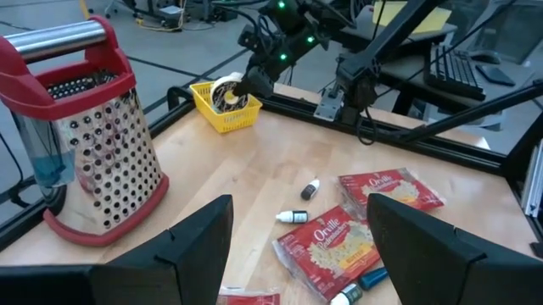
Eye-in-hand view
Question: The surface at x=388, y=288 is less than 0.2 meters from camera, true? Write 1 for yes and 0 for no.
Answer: 0

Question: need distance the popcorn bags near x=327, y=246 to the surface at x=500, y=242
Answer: Somewhere around 0.30 meters.

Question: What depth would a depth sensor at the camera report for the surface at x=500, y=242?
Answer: About 0.44 meters.

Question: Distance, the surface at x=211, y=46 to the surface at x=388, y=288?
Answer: My estimate is 3.72 meters.

